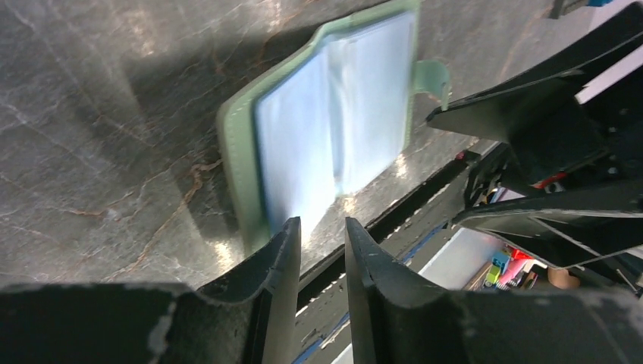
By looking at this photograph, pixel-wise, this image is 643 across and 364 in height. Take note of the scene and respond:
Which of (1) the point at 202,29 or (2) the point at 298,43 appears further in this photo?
(2) the point at 298,43

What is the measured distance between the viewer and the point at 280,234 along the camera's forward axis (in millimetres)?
118

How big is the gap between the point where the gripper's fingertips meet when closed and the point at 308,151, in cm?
3.4

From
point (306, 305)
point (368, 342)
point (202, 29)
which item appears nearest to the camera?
point (368, 342)

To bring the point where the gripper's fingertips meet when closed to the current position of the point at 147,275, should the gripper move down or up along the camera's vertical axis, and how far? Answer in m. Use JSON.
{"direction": "down", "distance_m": 0.021}

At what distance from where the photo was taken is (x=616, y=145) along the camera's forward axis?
0.603 feet

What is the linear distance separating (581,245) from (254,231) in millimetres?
174

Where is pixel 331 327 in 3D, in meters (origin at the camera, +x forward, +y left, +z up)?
(0.295, -0.004, -0.130)

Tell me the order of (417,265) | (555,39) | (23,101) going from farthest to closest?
(555,39), (417,265), (23,101)

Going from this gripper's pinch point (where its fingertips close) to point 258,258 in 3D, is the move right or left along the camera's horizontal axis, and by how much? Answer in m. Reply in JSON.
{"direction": "left", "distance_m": 0.018}

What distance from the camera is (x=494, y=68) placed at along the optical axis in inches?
12.50

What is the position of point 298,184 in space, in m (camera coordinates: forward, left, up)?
(0.151, 0.013, 0.000)

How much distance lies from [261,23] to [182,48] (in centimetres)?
3.4

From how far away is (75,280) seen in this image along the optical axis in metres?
0.120

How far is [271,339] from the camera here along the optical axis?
0.207ft

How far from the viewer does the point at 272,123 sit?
11.9 cm

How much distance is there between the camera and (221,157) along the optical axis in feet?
0.466

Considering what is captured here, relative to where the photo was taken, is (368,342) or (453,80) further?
(453,80)

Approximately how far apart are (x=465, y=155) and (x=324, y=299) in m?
0.224

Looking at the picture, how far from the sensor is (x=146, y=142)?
0.386ft

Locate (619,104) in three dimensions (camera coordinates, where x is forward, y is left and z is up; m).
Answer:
(0.194, -0.174, 0.047)

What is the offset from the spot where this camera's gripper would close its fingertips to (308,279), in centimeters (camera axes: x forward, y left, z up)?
(9.5, 1.1, -5.3)

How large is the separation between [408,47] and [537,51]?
11.62 inches

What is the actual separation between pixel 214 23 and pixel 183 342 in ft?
0.375

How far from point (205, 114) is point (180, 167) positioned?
0.078ft

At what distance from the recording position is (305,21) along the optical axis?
0.470 ft

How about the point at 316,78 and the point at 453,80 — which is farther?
the point at 453,80
